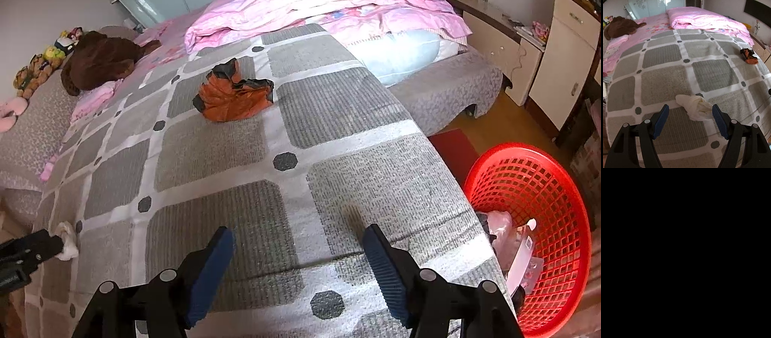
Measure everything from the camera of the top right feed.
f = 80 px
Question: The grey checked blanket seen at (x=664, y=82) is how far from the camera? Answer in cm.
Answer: Estimated at 16.7 centimetres.

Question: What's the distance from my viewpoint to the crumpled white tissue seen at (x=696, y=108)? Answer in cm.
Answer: It's about 12.0 centimetres away.

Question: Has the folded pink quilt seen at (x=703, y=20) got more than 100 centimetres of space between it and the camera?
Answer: no

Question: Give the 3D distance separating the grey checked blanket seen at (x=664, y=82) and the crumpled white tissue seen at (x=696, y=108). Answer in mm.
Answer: approx 89 millimetres

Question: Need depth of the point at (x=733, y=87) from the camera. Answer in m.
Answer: Roughly 0.163 metres from the viewpoint.

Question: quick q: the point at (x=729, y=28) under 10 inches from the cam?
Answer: no

